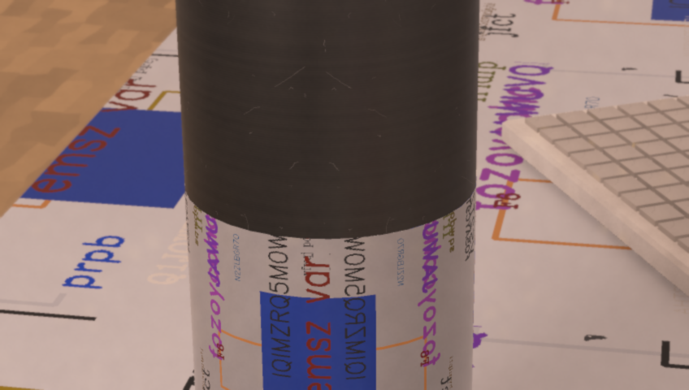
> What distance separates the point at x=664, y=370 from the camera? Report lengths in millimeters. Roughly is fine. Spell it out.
seven hundred twenty-five millimetres
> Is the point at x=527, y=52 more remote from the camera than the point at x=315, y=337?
yes
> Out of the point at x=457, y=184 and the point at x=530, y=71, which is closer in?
the point at x=457, y=184
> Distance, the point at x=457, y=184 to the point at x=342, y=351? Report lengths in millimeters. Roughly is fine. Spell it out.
fifty-eight millimetres
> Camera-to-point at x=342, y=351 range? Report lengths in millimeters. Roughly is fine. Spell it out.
four hundred ninety-four millimetres
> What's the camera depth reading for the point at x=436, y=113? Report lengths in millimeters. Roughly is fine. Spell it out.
four hundred seventy-eight millimetres
